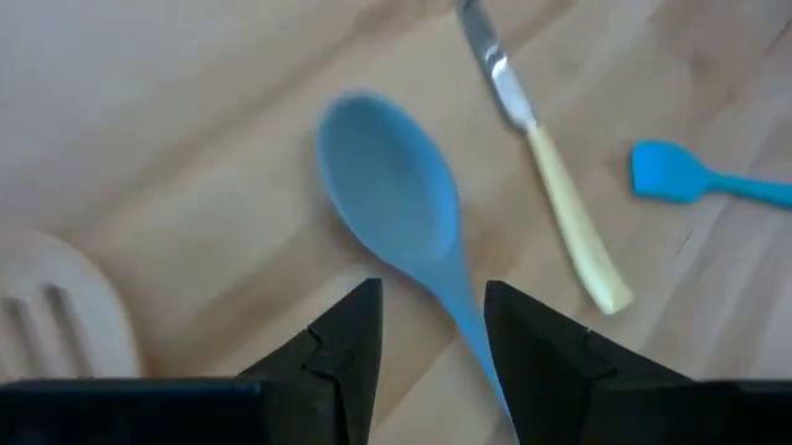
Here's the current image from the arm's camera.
1. Tell me the distance from the viewpoint to the handle located at x=469, y=324. Give it in centimeters. Digits only.
17.8
2. Quick one: lateral offset from the jaws to the wooden slotted spatula located at x=50, y=303 (centimeters)?
left: 13.0
3. Distance and direction, both horizontal and vertical, from the gripper's aim to the handle located at x=469, y=324 (centimeters)?
right: 2.1, down: 4.6
4. In the wrist camera image, does the gripper need to move up or down to point straight at the wooden slotted spatula located at x=50, y=303?
down
